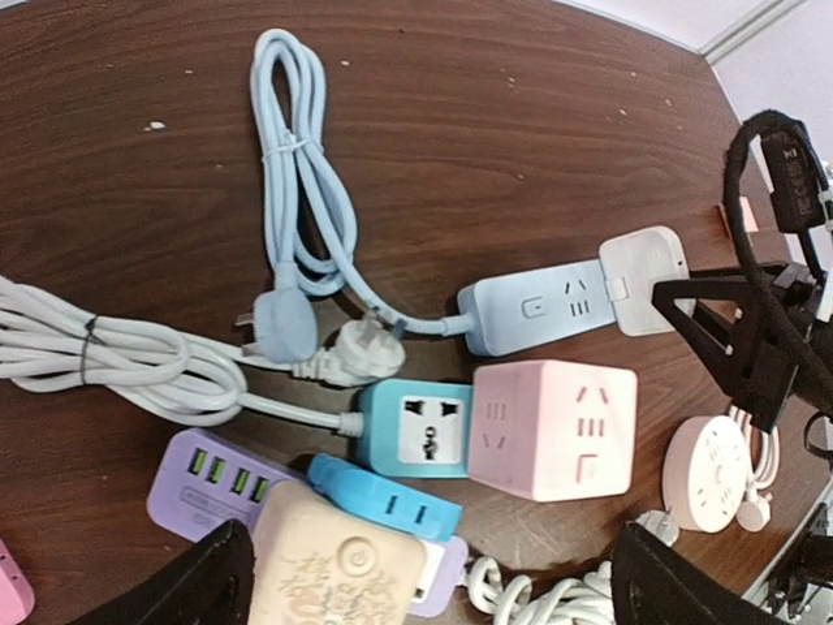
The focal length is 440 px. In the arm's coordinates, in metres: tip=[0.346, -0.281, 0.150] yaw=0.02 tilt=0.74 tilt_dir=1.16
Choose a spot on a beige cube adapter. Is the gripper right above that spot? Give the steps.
Beige cube adapter: at (331, 573)
Going straight down, the gripper lands at: (374, 510)
Gap right in the picture: about -0.017 m
Gap up in the picture: about -0.022 m
Picture right, in the arm's axes = (cos(yaw), sin(yaw)) = (cos(0.02), sin(0.02)) = (1.000, 0.020)
Picture up, in the arm's axes = (-sin(yaw), cos(yaw)) = (-0.020, 1.000)
Move = gap right * picture right + gap up * picture up = -0.017 * (1.000, 0.020) + (-0.022) * (-0.020, 1.000) = (-0.017, -0.022) m
Goal = tip + move = (0.346, -0.281) + (-0.017, -0.022) = (0.329, -0.303) m
Length of the move = sqrt((-0.017)^2 + (-0.022)^2) = 0.028 m
Lined up (within 0.02 m)? 0.028 >= 0.02, so no
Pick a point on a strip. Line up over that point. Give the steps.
Strip: at (534, 306)
Going straight down, the gripper lands at: (374, 510)
Gap right in the picture: about 0.108 m
Gap up in the picture: about 0.101 m
Picture right, in the arm's axes = (cos(yaw), sin(yaw)) = (cos(0.02), sin(0.02)) = (1.000, 0.020)
Picture up, in the arm's axes = (-sin(yaw), cos(yaw)) = (-0.020, 1.000)
Move = gap right * picture right + gap up * picture up = 0.108 * (1.000, 0.020) + 0.101 * (-0.020, 1.000) = (0.106, 0.103) m
Goal = tip + move = (0.346, -0.281) + (0.106, 0.103) = (0.452, -0.178) m
Length of the move = sqrt(0.106^2 + 0.103^2) = 0.148 m
Lined up before the move (within 0.02 m)? 0.148 >= 0.02, so no
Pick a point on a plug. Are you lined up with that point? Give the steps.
Plug: at (638, 280)
Going straight down, the gripper lands at: (374, 510)
Gap right in the picture: about 0.168 m
Gap up in the picture: about 0.117 m
Picture right, in the arm's axes = (cos(yaw), sin(yaw)) = (cos(0.02), sin(0.02)) = (1.000, 0.020)
Picture up, in the arm's axes = (-sin(yaw), cos(yaw)) = (-0.020, 1.000)
Move = gap right * picture right + gap up * picture up = 0.168 * (1.000, 0.020) + 0.117 * (-0.020, 1.000) = (0.166, 0.120) m
Goal = tip + move = (0.346, -0.281) + (0.166, 0.120) = (0.512, -0.161) m
Length of the move = sqrt(0.166^2 + 0.120^2) = 0.205 m
Lined up (within 0.02 m)? 0.205 >= 0.02, so no
